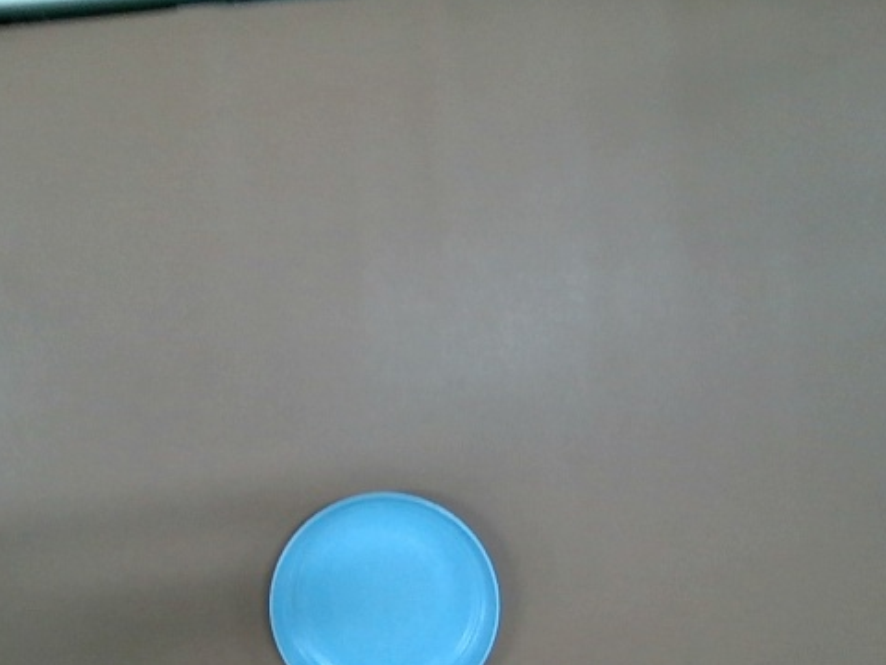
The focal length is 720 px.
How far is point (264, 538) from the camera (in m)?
0.633
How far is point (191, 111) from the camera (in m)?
0.620
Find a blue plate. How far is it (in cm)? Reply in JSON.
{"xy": [384, 606], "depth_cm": 63.1}
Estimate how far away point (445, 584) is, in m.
0.630
